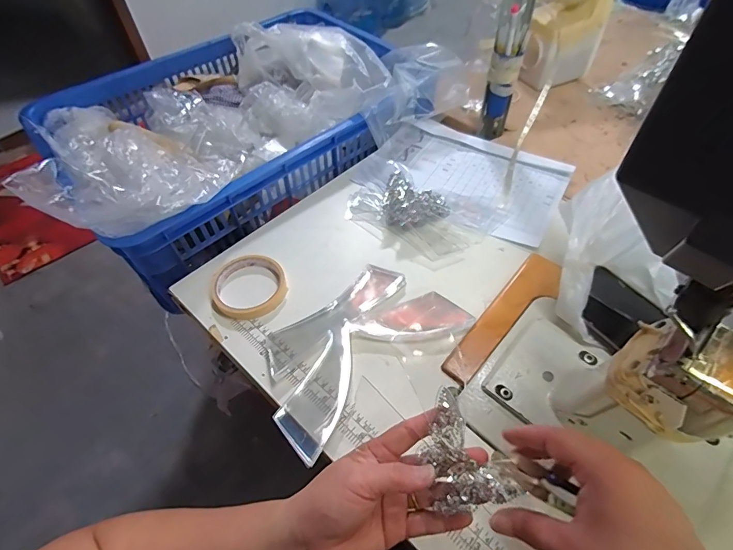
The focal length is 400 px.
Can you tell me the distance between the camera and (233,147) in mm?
605

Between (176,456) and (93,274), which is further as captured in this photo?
(93,274)

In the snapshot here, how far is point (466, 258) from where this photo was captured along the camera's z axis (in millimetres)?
534

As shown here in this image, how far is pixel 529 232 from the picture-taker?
0.562 m

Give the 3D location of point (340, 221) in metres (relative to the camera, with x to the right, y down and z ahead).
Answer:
(-0.037, -0.076, 0.577)

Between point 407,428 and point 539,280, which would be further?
point 539,280

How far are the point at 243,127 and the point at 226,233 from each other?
17.5cm

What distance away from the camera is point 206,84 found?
2.438ft

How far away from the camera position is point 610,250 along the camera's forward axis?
1.482 ft

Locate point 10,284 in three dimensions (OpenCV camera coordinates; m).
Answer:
(-1.259, 0.032, 1.428)

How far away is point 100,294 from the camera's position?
1370 mm

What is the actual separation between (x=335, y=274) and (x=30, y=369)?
1243 mm

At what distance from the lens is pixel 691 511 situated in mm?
344

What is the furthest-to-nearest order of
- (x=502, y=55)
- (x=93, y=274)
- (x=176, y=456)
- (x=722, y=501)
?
1. (x=93, y=274)
2. (x=176, y=456)
3. (x=502, y=55)
4. (x=722, y=501)

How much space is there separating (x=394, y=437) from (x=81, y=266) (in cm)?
158.0

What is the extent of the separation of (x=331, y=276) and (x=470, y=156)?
328 mm

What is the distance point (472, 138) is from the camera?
67.7 cm

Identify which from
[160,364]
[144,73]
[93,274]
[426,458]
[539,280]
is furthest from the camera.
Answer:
[93,274]

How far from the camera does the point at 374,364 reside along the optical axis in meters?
0.445

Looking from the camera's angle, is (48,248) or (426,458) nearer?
(426,458)

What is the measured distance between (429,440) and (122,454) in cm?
114.9

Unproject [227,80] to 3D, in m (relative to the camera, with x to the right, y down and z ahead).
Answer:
(-0.263, -0.368, 0.764)

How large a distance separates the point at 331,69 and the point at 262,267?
0.433 m
